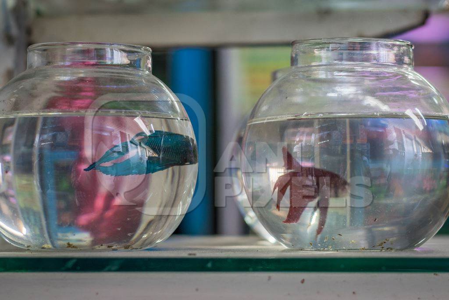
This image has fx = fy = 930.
**Question:** What's the minimum gripper opening that fits around the blue betta fish @ (148, 153) (inches)? Roughly is fine.
**Answer:** 1 in

**Question:** Judging by the image, how wide do you think the red betta fish @ (306, 188) is?
1) 4 in
2) 2 in
3) 1 in
**Answer:** 3

**Question:** Measure the glass bowl neck @ (90, 55) for me, longest side.
1) 1 in
2) 3 in
**Answer:** 2

